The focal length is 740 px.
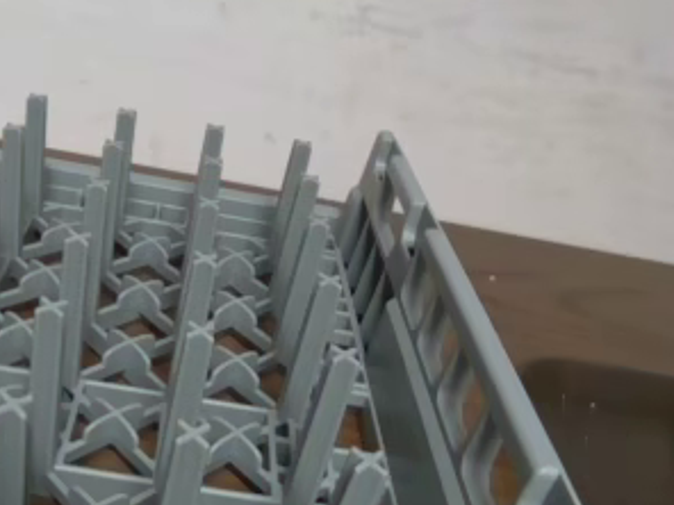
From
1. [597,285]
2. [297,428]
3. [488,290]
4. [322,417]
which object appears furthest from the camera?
[597,285]

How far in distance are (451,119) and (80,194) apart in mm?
295

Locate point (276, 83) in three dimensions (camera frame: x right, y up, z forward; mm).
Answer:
(-49, 129, 578)

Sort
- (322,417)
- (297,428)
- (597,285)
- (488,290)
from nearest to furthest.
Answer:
1. (322,417)
2. (297,428)
3. (488,290)
4. (597,285)

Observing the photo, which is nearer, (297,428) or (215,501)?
(215,501)

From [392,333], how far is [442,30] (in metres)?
0.29

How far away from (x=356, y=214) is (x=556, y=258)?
232mm

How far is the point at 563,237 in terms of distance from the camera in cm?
66.8

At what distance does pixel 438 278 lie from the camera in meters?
0.34

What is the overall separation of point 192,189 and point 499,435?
28.9cm

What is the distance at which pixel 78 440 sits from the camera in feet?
0.96

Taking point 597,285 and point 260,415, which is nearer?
point 260,415

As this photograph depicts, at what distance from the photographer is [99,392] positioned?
0.32 metres

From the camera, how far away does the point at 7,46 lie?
53.7cm

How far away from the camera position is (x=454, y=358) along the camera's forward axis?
0.31 m

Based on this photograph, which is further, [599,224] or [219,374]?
[599,224]

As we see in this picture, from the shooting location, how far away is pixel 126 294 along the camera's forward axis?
1.264ft

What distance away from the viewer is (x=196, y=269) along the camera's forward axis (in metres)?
0.30

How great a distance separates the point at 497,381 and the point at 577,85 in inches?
15.78

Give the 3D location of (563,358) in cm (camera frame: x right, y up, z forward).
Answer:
(14.0, -6.8, 49.9)

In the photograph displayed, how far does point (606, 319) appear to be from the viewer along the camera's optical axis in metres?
0.57

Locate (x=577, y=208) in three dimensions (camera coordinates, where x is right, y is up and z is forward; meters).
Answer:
(0.191, 0.035, 0.657)

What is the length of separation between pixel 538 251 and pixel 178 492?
486 mm
